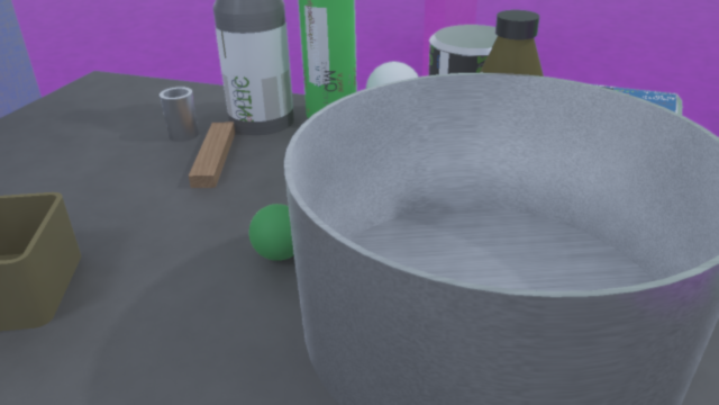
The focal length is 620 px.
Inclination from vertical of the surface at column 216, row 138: 90 deg
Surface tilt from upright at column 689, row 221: 1 deg
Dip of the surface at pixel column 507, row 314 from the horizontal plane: 89 deg
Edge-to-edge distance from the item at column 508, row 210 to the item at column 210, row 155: 15 centimeters
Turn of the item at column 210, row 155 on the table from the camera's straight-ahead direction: 0 deg
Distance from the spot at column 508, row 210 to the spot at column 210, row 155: 26 centimeters
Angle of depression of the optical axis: 32 deg
